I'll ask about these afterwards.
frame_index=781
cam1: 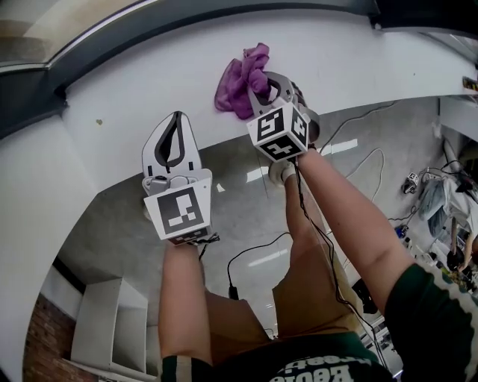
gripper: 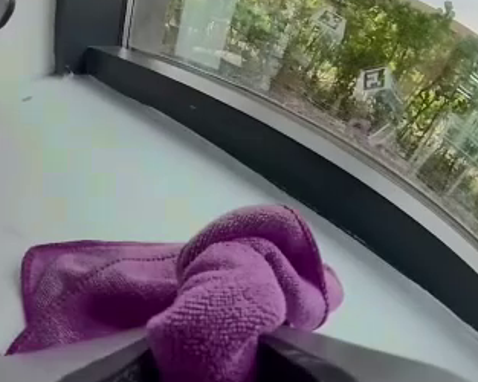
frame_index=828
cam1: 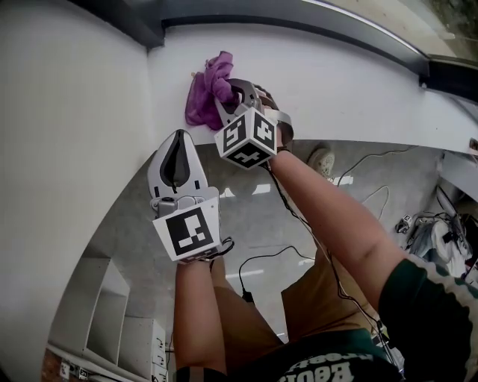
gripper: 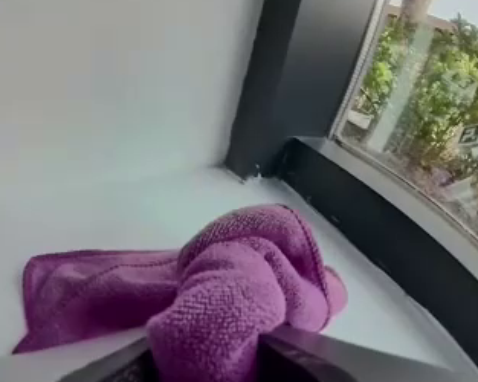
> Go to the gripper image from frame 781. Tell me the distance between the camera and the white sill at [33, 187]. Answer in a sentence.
In camera coordinates, the white sill at [33, 187] has a depth of 14.4 centimeters.
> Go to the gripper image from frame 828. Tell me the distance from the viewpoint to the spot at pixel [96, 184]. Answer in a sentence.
In camera coordinates, the spot at pixel [96, 184] has a depth of 18.7 centimeters.
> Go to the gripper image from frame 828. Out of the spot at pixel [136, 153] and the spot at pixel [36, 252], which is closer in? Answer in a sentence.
Looking at the spot at pixel [136, 153] and the spot at pixel [36, 252], what sits nearer the lens is the spot at pixel [36, 252].
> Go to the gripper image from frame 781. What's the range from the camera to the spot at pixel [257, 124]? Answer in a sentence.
The depth of the spot at pixel [257, 124] is 22.5 centimeters.
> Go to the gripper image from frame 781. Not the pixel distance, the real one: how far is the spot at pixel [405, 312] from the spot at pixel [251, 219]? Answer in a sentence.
The straight-line distance between the spot at pixel [405, 312] and the spot at pixel [251, 219] is 17.1 centimeters.
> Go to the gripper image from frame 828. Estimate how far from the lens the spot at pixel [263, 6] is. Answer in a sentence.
The distance from the camera to the spot at pixel [263, 6] is 18.0 centimeters.
